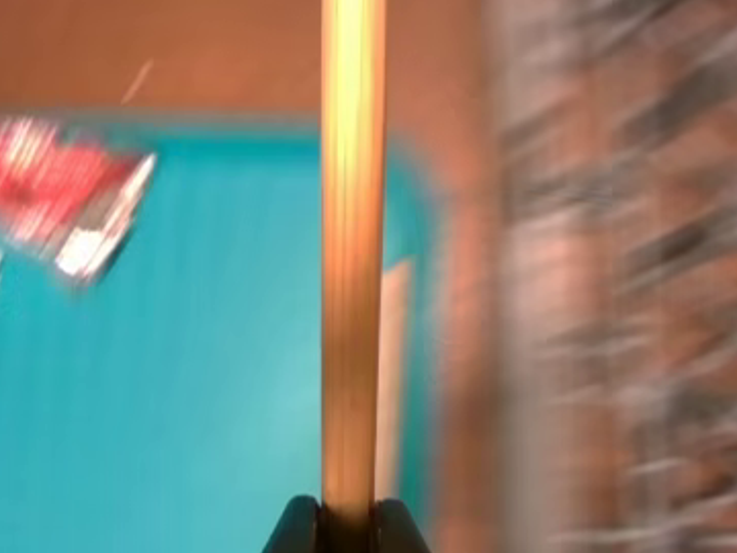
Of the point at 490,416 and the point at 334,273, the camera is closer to the point at 334,273.
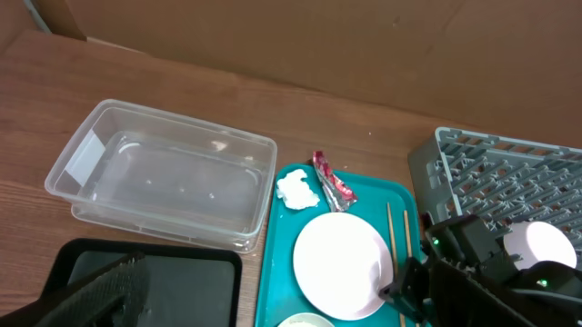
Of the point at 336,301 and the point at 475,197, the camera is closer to the point at 336,301.
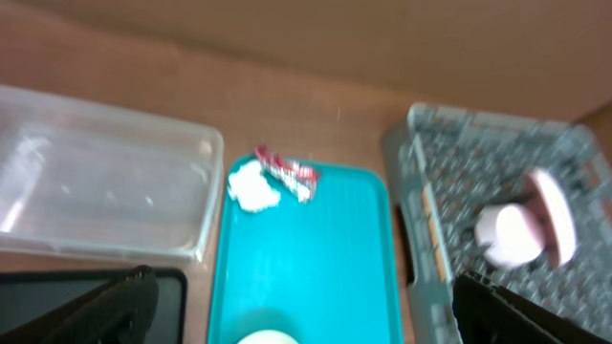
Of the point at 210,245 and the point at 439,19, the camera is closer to the point at 210,245.
